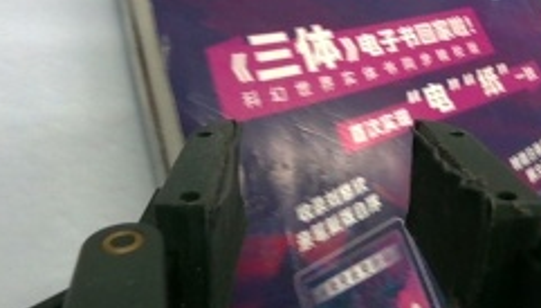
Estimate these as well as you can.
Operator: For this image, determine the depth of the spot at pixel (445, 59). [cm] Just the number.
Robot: 18.5
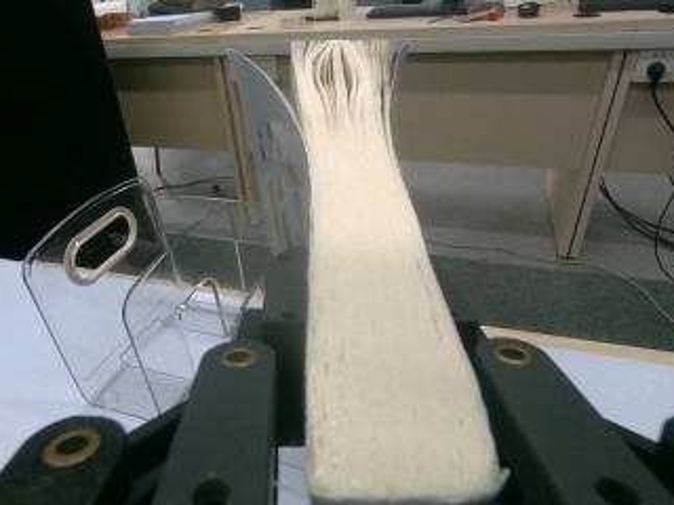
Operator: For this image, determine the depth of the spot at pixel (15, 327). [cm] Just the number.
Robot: 44.7
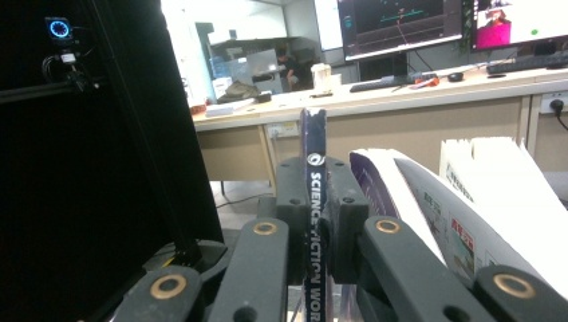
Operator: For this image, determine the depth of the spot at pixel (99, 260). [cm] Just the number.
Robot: 128.5
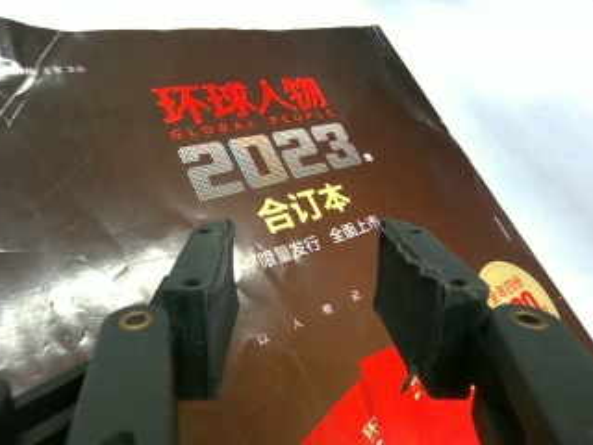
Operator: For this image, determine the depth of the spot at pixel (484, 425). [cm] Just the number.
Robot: 6.9
